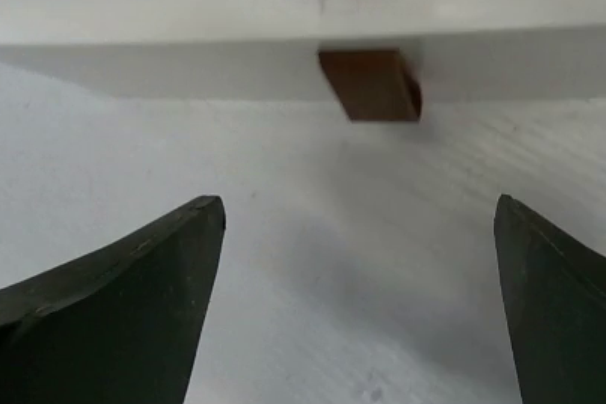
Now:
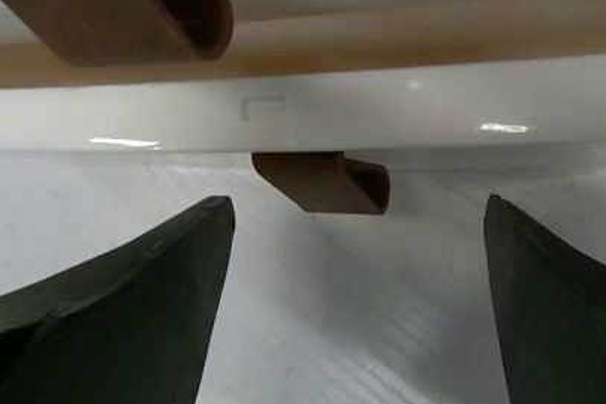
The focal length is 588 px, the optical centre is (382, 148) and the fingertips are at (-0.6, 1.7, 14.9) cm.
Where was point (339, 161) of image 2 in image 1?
[396, 57]
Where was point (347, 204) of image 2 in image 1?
[389, 108]
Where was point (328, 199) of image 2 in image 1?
[373, 104]
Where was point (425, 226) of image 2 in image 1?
[445, 151]
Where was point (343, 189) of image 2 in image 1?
[391, 90]
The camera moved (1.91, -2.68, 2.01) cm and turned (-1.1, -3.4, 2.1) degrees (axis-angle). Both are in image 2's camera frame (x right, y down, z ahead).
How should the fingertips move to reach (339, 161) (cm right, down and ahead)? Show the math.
In image 1: (396, 57)
Lens distortion: small
With the camera's turn undone = (396, 57) rotated by (1.1, 3.4, -2.1) degrees = (428, 44)
Shift in y = 44 - 161 = -117 px
Pixels from centre = 44 - 148 = -104 px
Depth = (focal length * move down - pixels from centre * move ahead) / shift = (588 * (-2.68) - (-104) * 2.01) / (-117) = (-1575.84 - (-209.04)) / (-117) = -1366.8 / (-117) = 11.7 cm
Right of the camera = (x - centre x) * depth / focal length = (339 - 382) * 11.7 / 588 = -0.9 cm
Down from the camera = (y - centre y) * depth / focal length = (161 - 148) * 11.7 / 588 = 0.3 cm
From the fingertips = (right, down, depth) - fingertips = (-0.9, 0.3, 11.7) - (-0.6, 1.7, 14.9) = (-0.3, -1.4, -3.2) cm
Between the fingers? no
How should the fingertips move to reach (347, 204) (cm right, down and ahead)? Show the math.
In image 1: (389, 108)
Lens distortion: small
With the camera's turn undone = (389, 108) rotated by (1.1, 3.4, -2.1) degrees = (422, 96)
Shift in y = 96 - 204 = -108 px
Pixels from centre = 96 - 148 = -52 px
Depth = (focal length * move down - pixels from centre * move ahead) / shift = (588 * (-2.68) - (-52) * 2.01) / (-108) = (-1575.84 - (-104.52)) / (-108) = -1471.32 / (-108) = 13.6 cm
Right of the camera = (x - centre x) * depth / focal length = (347 - 382) * 13.6 / 588 = -0.8 cm
Down from the camera = (y - centre y) * depth / focal length = (204 - 148) * 13.6 / 588 = 1.3 cm
From the fingertips = (right, down, depth) - fingertips = (-0.8, 1.3, 13.6) - (-0.6, 1.7, 14.9) = (-0.2, -0.4, -1.3) cm
Between the fingers? maybe
